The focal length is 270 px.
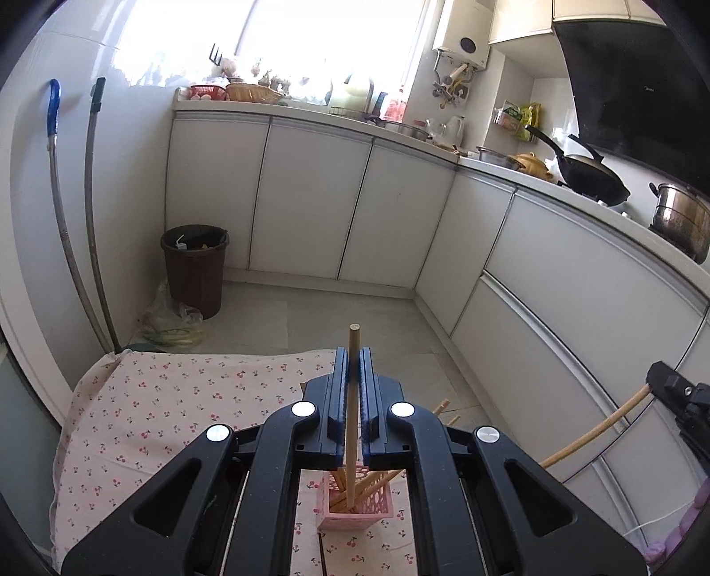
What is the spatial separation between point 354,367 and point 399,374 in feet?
2.941

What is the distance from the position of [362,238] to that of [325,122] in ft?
1.696

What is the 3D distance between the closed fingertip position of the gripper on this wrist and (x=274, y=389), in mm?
384

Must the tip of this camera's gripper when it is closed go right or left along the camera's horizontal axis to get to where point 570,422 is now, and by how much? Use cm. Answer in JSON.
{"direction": "right", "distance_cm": 56.0}

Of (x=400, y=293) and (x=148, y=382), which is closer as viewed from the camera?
(x=148, y=382)

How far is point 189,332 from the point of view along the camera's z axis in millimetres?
799

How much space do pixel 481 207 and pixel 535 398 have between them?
0.706 m

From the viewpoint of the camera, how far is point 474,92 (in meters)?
1.273

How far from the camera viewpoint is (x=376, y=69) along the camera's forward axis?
4.116ft

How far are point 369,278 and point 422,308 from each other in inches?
12.24

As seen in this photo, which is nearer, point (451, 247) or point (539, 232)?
point (539, 232)

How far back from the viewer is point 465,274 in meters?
1.010

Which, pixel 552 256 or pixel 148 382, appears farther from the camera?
pixel 552 256

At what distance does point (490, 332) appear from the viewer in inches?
33.43

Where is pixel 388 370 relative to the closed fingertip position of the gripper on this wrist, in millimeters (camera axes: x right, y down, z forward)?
(123, 259, 825)

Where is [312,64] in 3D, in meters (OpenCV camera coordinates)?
(-0.246, -1.307, 1.177)

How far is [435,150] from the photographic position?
1008mm

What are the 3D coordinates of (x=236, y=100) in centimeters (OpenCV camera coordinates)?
(-46.9, -75.2, 82.2)

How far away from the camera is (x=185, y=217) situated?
935 millimetres

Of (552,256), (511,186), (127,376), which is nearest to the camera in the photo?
(127,376)

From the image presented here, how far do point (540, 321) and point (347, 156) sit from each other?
88.6 cm

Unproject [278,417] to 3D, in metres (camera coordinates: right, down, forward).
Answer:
(-0.023, 0.038, 0.073)

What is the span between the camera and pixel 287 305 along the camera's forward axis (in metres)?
1.151

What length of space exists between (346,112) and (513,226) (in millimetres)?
1002

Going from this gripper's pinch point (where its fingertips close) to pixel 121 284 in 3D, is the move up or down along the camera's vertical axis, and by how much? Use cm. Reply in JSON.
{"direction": "up", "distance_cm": 4.9}

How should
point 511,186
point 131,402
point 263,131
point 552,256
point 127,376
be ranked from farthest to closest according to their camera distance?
point 263,131
point 511,186
point 552,256
point 127,376
point 131,402

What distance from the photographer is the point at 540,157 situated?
1124 mm
